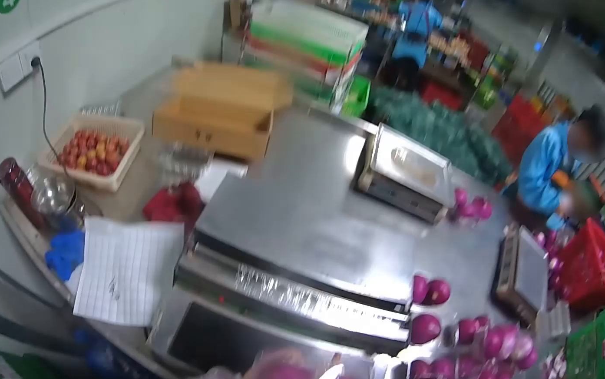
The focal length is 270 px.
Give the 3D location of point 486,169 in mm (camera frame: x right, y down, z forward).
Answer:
(1671, -150, 1999)

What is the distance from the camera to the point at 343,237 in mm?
597

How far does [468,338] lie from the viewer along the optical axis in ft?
1.838

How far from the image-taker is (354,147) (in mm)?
1093

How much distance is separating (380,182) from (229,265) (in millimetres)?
566

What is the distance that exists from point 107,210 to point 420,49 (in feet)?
11.942

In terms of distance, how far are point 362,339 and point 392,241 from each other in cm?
24.5

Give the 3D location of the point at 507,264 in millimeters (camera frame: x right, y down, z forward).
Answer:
(806, 311, 792)

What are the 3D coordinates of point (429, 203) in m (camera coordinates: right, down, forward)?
(0.437, 0.055, 0.850)

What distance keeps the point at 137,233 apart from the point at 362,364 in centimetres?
62.5

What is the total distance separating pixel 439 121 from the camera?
2224 millimetres

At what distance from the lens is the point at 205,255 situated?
48.2 cm

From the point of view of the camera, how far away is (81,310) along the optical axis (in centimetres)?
41.0

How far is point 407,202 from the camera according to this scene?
0.858 m

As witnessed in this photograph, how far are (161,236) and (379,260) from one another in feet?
1.753

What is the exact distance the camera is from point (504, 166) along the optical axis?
2.214 meters

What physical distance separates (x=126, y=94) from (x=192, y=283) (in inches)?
35.82

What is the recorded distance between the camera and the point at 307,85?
4.514 feet
